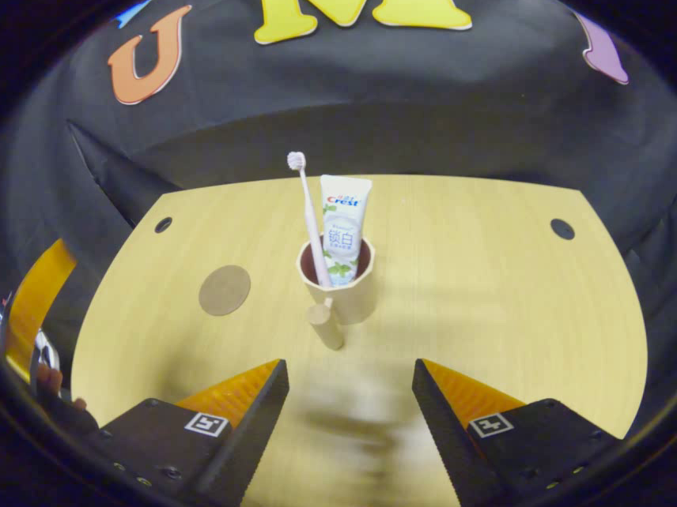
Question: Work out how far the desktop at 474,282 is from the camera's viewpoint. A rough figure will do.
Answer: ~32 cm

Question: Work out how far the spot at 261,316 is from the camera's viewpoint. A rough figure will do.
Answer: ~33 cm

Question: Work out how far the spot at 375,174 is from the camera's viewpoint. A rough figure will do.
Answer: ~51 cm

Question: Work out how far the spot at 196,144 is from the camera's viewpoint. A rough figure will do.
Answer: ~47 cm

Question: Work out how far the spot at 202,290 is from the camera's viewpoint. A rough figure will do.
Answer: ~38 cm

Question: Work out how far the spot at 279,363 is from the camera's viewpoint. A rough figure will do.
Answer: ~14 cm

